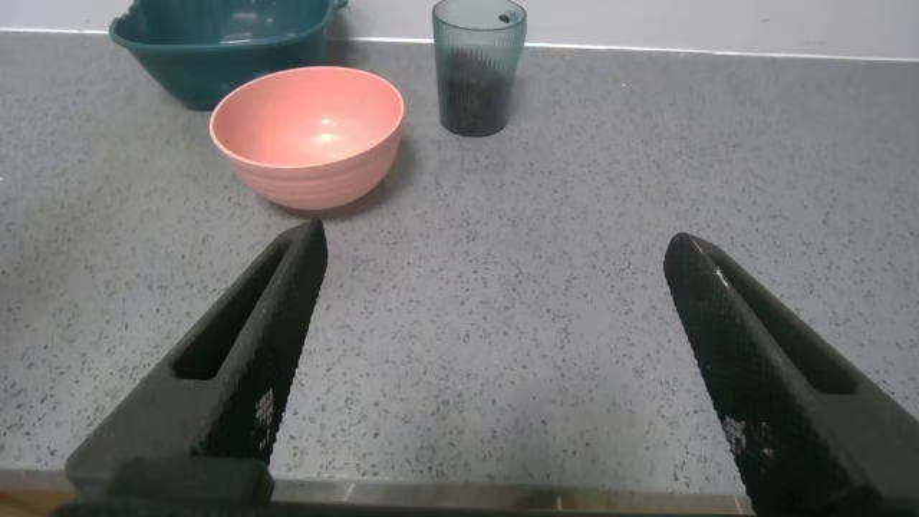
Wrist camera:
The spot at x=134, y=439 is 19 cm above the counter.
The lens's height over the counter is 26 cm.
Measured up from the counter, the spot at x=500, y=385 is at 0 cm.
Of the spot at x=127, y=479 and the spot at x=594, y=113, the spot at x=127, y=479 is higher.
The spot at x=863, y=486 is 19 cm above the counter.
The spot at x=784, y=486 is 18 cm above the counter.
